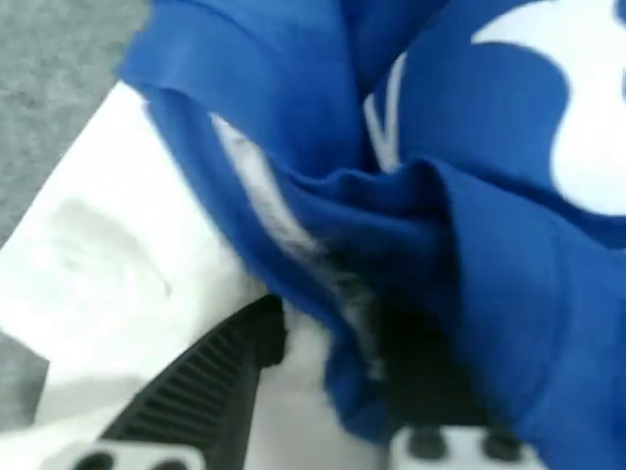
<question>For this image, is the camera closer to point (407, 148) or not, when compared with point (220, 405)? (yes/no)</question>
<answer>No.</answer>
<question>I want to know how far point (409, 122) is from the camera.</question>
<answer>12.2 centimetres.</answer>
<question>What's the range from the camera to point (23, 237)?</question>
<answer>11.5 centimetres.</answer>
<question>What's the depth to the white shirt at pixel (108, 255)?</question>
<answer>11.8 centimetres.</answer>
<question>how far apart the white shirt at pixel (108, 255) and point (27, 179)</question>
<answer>2.8 centimetres.</answer>
